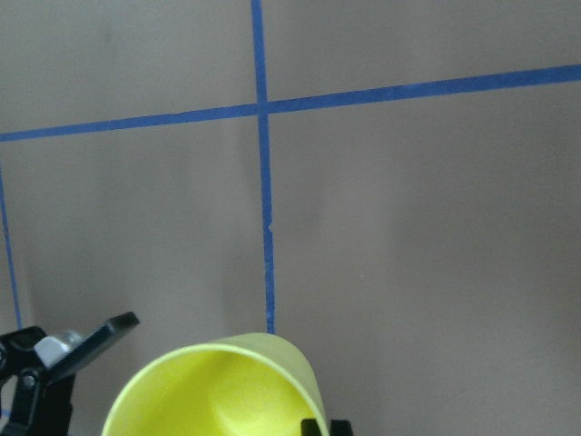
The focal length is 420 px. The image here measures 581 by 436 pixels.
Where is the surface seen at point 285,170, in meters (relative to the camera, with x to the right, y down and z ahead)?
(-0.005, -0.040, 0.362)

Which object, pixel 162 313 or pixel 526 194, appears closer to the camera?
pixel 526 194

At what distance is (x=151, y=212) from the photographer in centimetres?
43.7

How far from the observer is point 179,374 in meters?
0.208

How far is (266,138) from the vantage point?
1.198 ft

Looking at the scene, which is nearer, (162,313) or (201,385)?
(201,385)

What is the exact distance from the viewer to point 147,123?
1.384 ft

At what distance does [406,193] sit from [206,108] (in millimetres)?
197

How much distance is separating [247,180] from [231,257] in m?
0.077

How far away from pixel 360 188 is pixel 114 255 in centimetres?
29.6

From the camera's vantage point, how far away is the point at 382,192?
0.327 meters

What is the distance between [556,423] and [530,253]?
124mm

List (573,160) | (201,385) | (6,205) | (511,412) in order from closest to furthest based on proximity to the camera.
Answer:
(201,385) → (573,160) → (511,412) → (6,205)

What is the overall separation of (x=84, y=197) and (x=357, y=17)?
35.2cm

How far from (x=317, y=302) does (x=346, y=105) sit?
168mm

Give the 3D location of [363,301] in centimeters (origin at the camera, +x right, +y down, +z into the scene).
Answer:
(6.0, 7.0, 34.7)

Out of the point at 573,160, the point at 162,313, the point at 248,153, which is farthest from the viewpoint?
the point at 162,313

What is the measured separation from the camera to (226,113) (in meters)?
0.379

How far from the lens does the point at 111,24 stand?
424 mm

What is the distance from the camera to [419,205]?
0.316 metres

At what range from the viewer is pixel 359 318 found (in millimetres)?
350

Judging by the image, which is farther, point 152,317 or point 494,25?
point 152,317

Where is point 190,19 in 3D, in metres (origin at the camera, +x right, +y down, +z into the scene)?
(-0.092, -0.180, 0.382)
